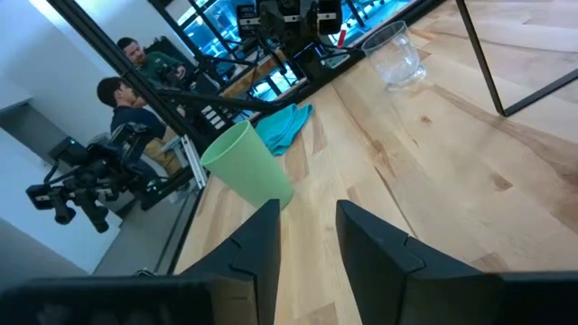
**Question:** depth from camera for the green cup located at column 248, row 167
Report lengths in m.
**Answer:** About 0.382 m

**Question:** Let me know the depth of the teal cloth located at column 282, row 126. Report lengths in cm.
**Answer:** About 63.7 cm

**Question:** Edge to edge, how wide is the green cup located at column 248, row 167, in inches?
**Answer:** About 2.7 in

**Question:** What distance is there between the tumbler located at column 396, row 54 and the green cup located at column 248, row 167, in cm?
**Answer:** About 28.3 cm

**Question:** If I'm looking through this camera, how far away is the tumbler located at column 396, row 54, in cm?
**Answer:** About 44.8 cm

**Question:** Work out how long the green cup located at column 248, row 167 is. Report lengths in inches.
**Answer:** About 5.4 in

